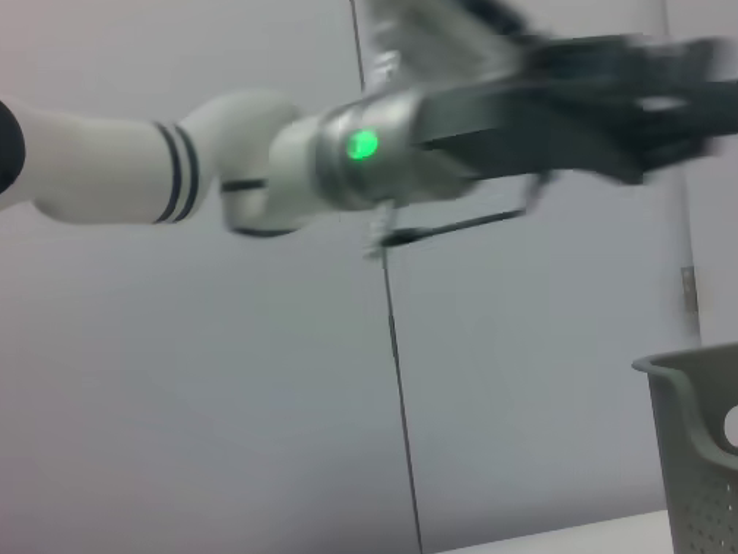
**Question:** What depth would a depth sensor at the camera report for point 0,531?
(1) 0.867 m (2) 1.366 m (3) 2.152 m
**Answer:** (1) 0.867 m

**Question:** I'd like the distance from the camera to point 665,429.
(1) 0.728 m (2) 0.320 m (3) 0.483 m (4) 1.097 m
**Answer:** (3) 0.483 m

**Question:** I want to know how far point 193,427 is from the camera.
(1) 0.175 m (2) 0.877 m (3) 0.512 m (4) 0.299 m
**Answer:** (2) 0.877 m

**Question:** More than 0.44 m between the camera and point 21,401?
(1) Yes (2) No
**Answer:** (1) Yes

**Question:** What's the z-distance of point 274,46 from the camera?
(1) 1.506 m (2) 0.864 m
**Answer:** (2) 0.864 m

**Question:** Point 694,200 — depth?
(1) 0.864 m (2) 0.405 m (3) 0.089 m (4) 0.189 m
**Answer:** (1) 0.864 m

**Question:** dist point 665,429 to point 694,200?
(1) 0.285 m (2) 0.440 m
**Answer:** (2) 0.440 m

